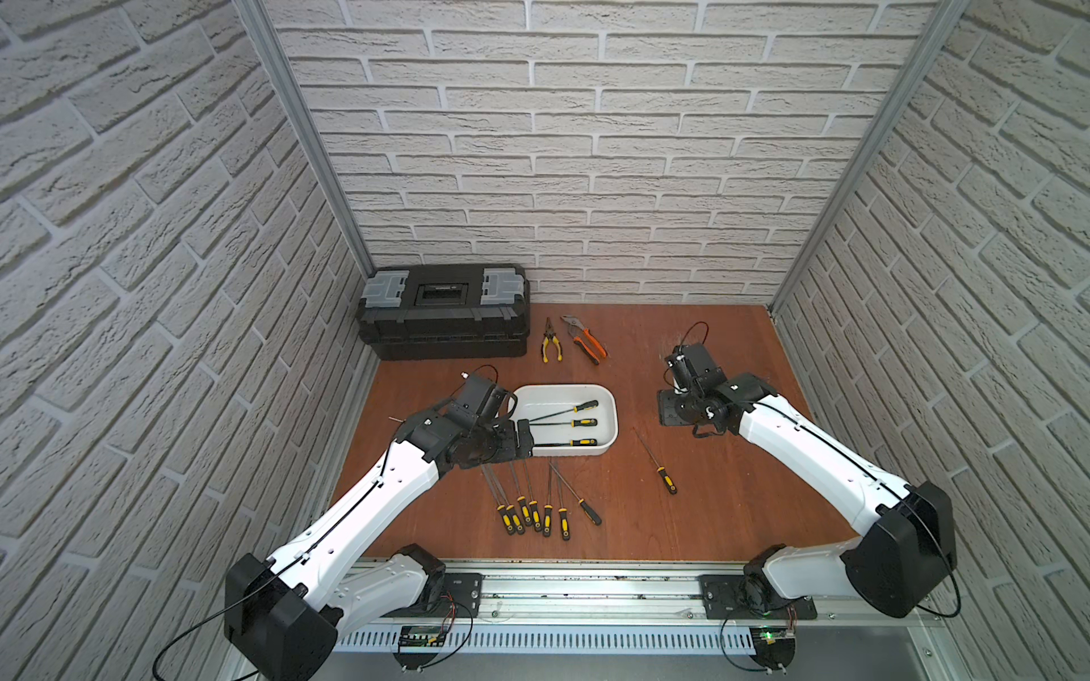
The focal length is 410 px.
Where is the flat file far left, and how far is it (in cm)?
(503, 511), 85.0 cm
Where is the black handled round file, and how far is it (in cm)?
(594, 517), 84.0 cm
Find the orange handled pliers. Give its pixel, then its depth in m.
(577, 331), 1.160 m
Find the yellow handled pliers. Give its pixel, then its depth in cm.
(549, 335), 114.4 cm
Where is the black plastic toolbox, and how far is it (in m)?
(481, 309), 0.979 m
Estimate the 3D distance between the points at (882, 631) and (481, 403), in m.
0.864
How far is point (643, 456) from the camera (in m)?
0.937
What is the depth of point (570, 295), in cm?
125.3
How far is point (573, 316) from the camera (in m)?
1.197
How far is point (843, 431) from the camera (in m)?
0.977
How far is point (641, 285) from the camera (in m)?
1.222
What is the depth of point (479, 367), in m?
0.627
